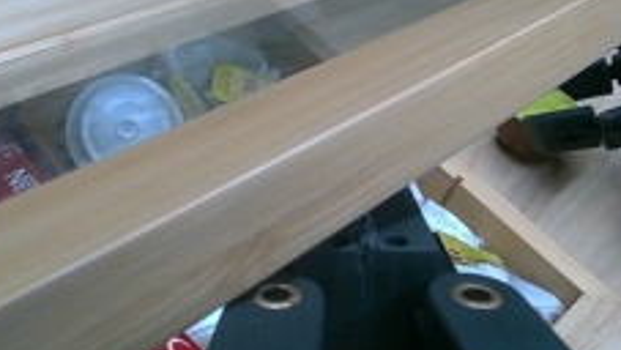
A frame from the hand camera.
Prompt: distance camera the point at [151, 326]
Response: The distance between the lens and the point at [151, 326] is 0.07 m.

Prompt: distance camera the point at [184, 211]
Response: The distance between the lens and the point at [184, 211] is 0.07 m.

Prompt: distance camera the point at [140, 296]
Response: The distance between the lens and the point at [140, 296] is 0.07 m.

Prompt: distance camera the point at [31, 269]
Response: The distance between the lens and the point at [31, 269] is 0.06 m.

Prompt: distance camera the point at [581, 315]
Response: The distance between the lens and the point at [581, 315] is 0.23 m.

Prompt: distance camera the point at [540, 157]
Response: The distance between the lens and the point at [540, 157] is 0.40 m.

